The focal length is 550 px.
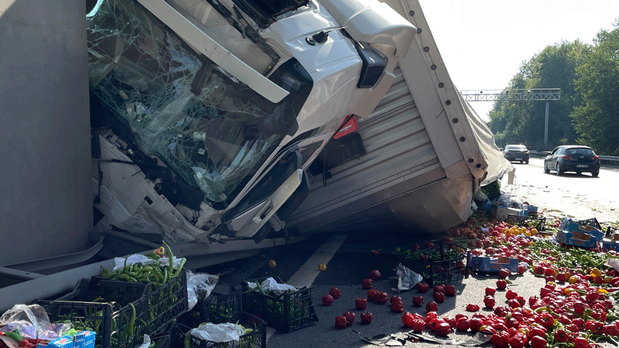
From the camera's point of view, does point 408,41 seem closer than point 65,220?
No

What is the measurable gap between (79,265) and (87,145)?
106 cm

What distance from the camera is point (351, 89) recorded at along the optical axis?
5.24 m

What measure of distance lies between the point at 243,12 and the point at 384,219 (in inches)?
167

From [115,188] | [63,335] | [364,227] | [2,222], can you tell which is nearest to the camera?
[63,335]

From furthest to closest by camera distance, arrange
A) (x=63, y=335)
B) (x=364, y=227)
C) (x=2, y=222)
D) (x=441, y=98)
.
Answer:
(x=364, y=227) → (x=441, y=98) → (x=2, y=222) → (x=63, y=335)

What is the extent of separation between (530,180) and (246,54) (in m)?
21.2

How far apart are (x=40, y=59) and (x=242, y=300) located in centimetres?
248

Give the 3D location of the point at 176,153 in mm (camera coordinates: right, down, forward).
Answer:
(-1189, -184, 4916)

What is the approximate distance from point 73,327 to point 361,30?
365 centimetres

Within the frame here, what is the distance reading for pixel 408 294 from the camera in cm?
585

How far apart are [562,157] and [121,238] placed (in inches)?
990

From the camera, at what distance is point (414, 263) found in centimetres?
722

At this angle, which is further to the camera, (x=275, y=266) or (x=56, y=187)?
(x=275, y=266)

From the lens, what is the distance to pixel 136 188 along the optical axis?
194 inches

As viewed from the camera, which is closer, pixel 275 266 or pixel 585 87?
pixel 275 266

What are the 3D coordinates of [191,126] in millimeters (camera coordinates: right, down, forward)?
(-1053, -424, 4930)

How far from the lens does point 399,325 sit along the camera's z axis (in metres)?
4.81

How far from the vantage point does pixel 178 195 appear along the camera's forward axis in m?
4.98

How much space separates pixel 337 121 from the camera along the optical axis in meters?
5.55

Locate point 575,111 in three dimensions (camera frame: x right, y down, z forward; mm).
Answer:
(25225, -5923, 53347)

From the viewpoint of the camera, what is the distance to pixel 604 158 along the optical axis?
37.4 metres

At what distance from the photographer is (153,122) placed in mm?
4879
